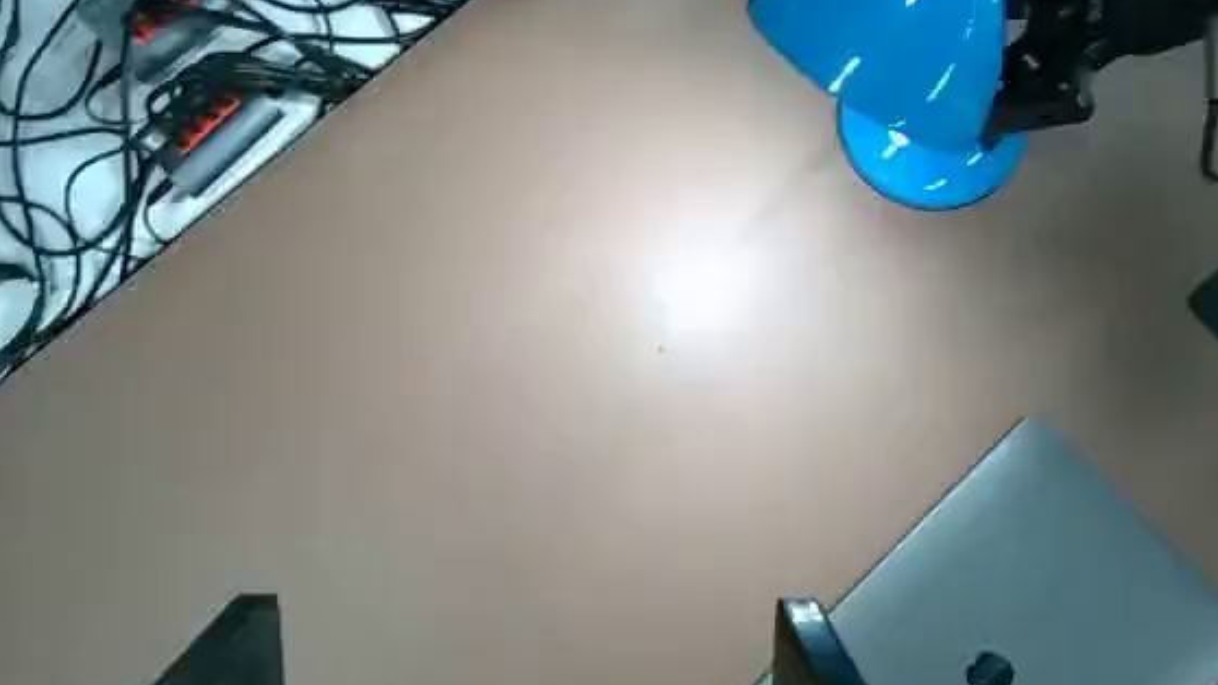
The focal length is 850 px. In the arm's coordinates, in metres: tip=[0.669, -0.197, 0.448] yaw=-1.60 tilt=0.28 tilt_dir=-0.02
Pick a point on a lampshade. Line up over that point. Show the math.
Lampshade: at (887, 9)
Spot straight below the gripper: (579, 506)
Offset right in the image ~ 0.121 m
Offset up in the image ~ 0.195 m
Image right, in the arm's axes = (cos(yaw), sin(yaw)) = (cos(-1.60), sin(-1.60)) = (-0.029, -1.000)
Image up, in the arm's axes = (-sin(yaw), cos(yaw)) = (1.000, -0.029)
Move = offset right * image right + offset up * image up = 0.121 * (-0.029, -1.000) + 0.195 * (1.000, -0.029) = (0.191, -0.127) m
New position = tip + move = (0.669, -0.197) + (0.191, -0.127) = (0.860, -0.324) m
Length of the move = sqrt(0.191**2 + (-0.127)**2) = 0.229 m
Already lined up (within 0.02 m)? 0.229 >= 0.02, so no
